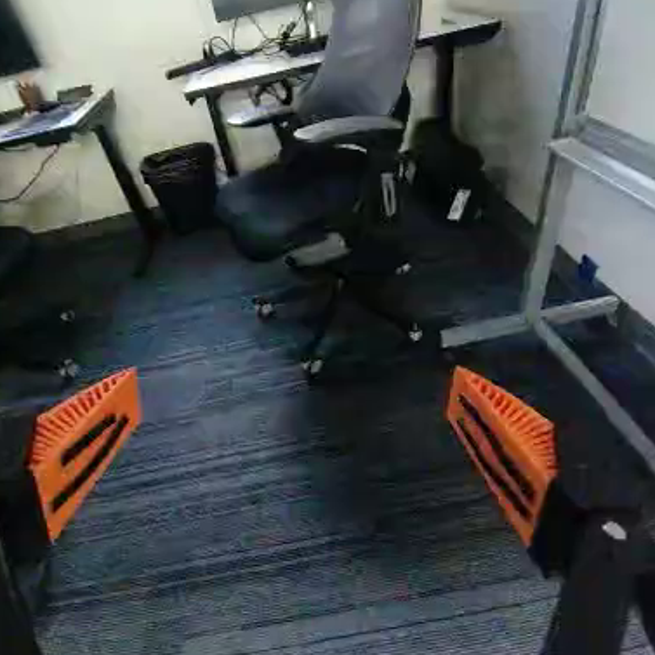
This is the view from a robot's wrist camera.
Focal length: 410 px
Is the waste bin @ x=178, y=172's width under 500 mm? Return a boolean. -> True
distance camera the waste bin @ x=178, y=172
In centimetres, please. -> Roughly 209.4 cm.
